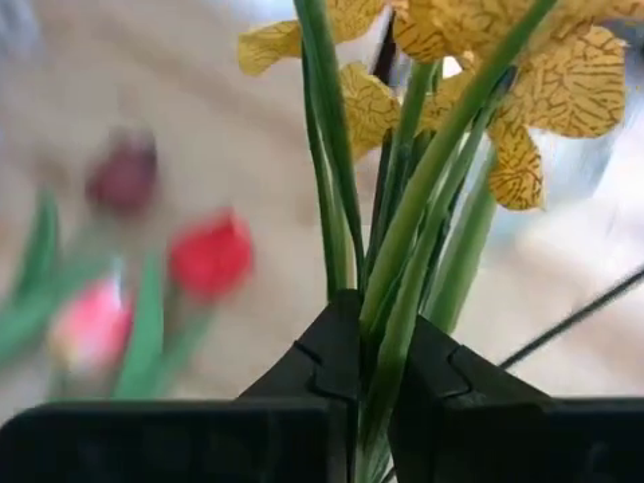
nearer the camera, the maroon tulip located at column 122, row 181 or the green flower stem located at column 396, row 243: green flower stem
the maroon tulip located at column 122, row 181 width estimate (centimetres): 3.9
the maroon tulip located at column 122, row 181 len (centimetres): 6.0
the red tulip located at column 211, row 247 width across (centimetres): 5.2
